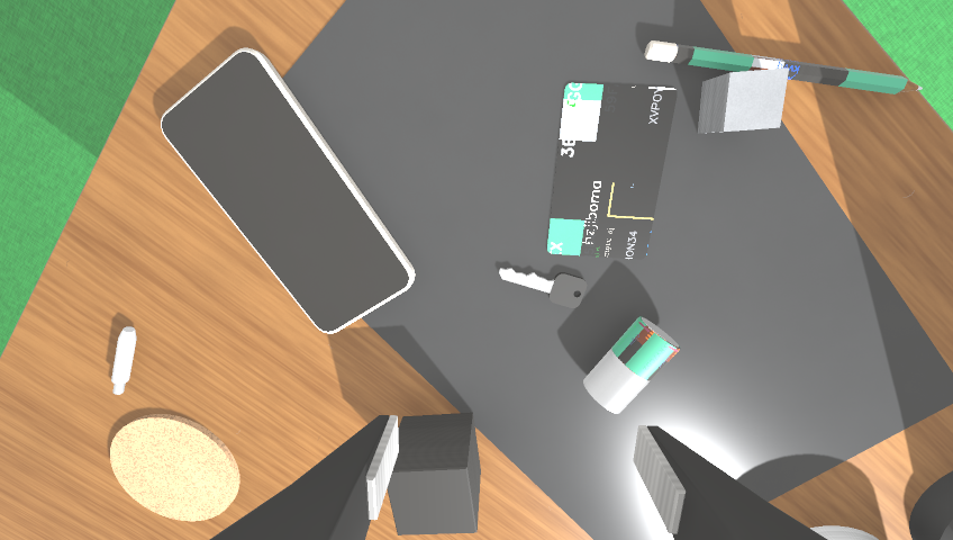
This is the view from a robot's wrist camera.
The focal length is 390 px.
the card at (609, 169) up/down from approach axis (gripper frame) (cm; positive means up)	7.3
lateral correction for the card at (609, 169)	right
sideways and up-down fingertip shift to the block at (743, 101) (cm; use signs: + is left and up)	[-10.1, 10.1]
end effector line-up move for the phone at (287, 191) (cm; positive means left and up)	[11.5, 6.1]
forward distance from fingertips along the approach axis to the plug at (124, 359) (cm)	12.0
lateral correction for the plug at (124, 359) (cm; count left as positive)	23.7
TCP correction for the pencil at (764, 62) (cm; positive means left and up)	[-11.6, 12.0]
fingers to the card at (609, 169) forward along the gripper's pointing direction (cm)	11.4
